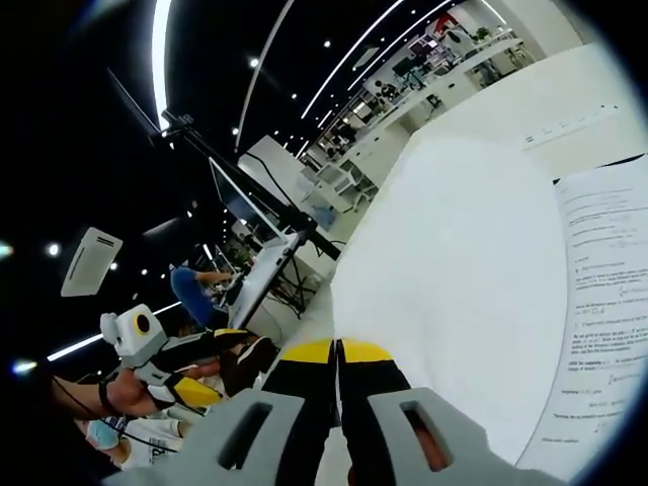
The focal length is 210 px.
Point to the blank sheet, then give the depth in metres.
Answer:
[456, 263], 0.220 metres

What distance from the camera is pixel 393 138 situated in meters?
2.167

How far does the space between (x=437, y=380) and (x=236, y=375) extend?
1.280 metres

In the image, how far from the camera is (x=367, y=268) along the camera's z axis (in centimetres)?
39.4

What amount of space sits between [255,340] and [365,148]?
2.413 meters

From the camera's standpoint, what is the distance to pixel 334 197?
349.5 centimetres

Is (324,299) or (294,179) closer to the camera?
(324,299)

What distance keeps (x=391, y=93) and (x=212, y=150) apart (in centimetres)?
531.6

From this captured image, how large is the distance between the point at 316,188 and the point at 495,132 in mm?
3402

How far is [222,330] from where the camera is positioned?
247 mm

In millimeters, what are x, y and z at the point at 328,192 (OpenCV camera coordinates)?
(-49, -907, 3477)

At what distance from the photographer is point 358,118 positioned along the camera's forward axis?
15.924 ft

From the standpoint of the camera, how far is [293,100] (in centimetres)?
411.8

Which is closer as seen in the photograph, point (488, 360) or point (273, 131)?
point (488, 360)

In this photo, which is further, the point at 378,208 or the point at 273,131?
the point at 273,131

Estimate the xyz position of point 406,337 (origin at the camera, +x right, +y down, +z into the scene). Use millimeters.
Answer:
(82, 98, 209)

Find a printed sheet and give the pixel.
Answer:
(608, 285)

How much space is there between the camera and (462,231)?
0.801ft

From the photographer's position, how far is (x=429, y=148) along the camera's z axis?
55.9 cm
